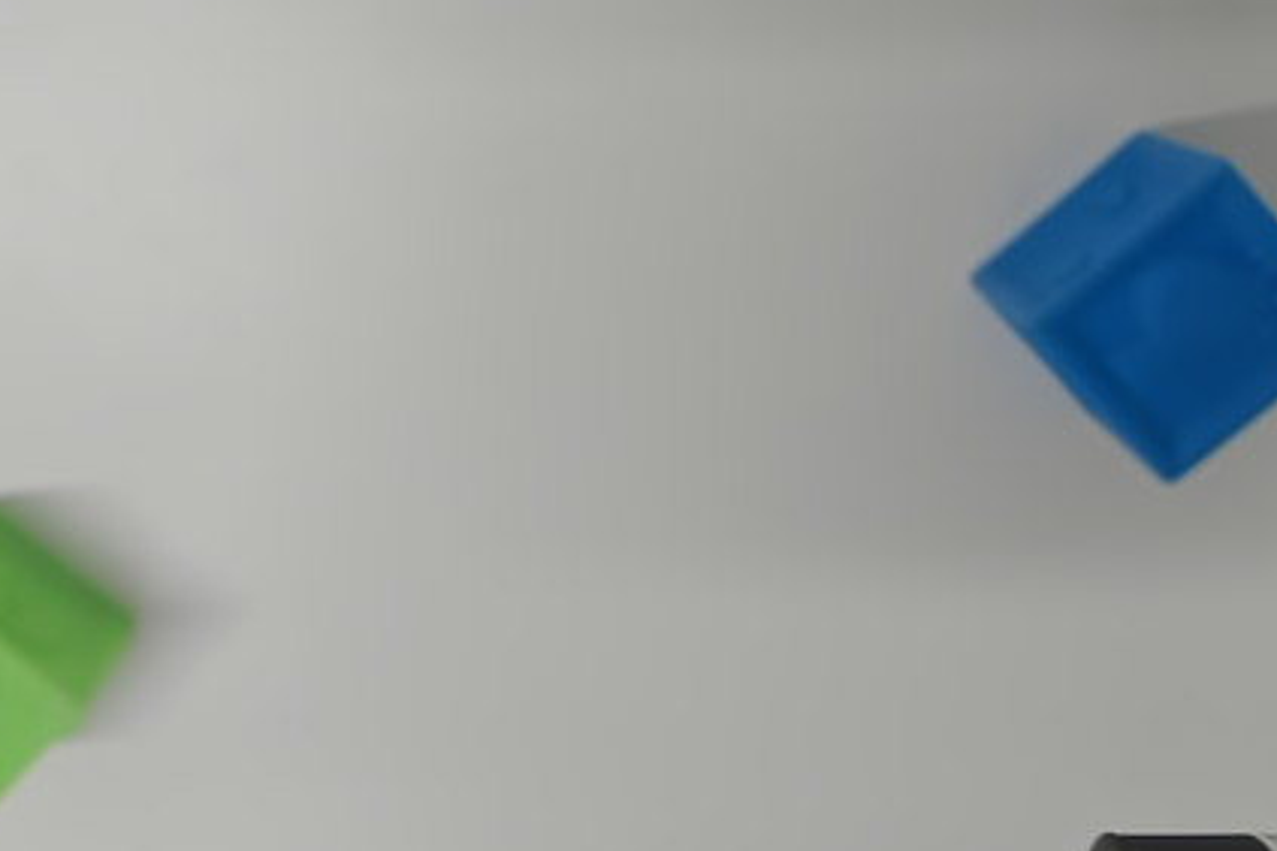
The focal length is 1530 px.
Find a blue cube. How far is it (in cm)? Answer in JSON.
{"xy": [1169, 300], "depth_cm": 34.4}
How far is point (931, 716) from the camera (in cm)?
43.2
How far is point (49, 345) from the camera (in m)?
0.405
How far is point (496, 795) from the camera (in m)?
0.443
